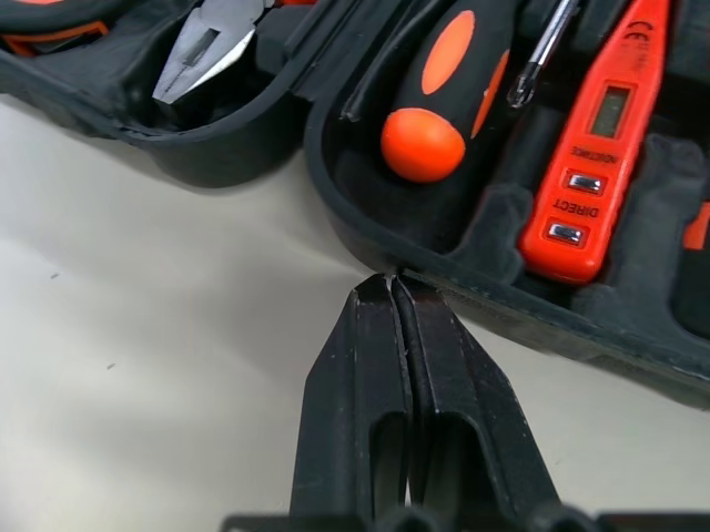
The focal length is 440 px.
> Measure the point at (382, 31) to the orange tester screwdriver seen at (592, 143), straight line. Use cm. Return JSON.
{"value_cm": 5.9}
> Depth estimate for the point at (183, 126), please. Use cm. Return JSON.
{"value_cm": 12.1}
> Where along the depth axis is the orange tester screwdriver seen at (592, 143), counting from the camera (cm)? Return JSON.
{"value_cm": 10.3}
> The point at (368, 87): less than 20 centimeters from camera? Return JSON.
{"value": true}
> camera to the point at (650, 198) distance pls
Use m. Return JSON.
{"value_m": 0.095}
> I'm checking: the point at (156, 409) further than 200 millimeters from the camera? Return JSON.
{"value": false}
